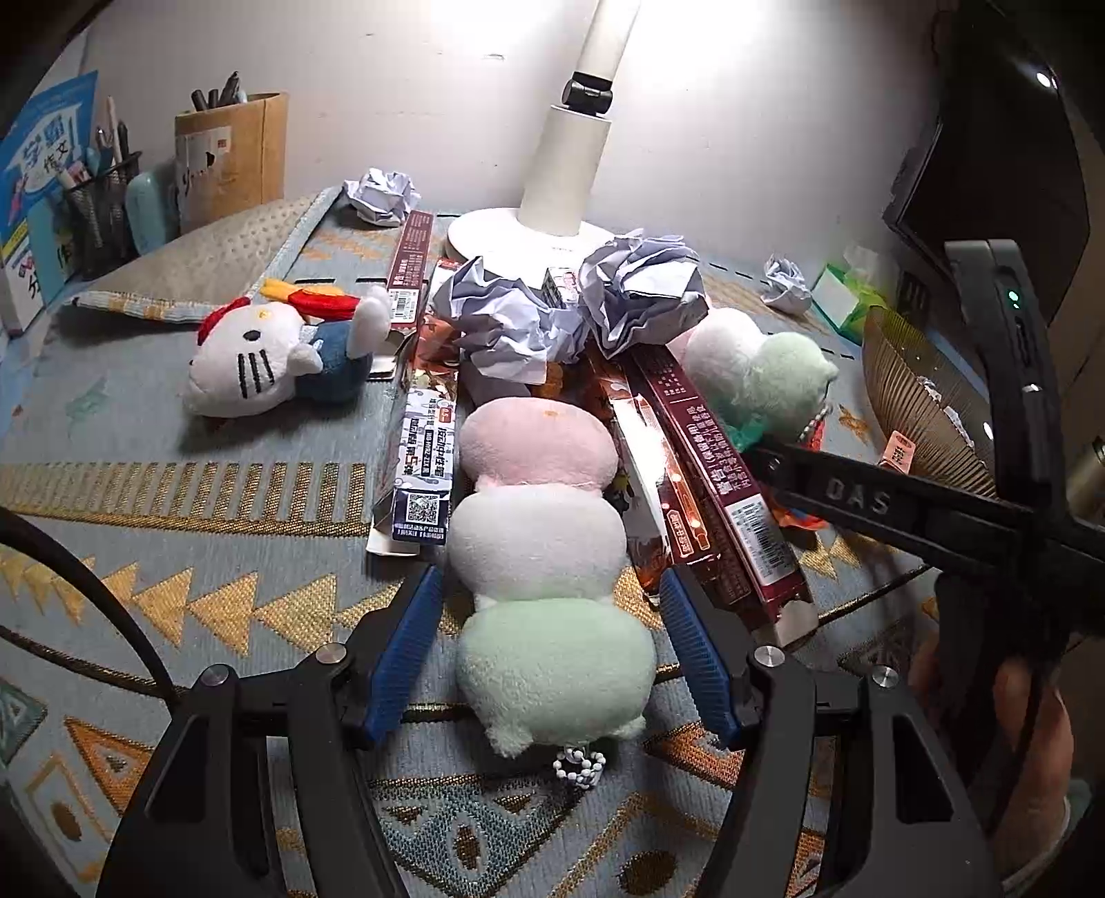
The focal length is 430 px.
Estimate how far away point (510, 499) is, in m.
0.117
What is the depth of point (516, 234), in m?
0.274
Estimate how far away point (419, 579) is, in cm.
10.4
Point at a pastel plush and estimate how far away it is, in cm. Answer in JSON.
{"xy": [516, 441], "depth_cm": 13.1}
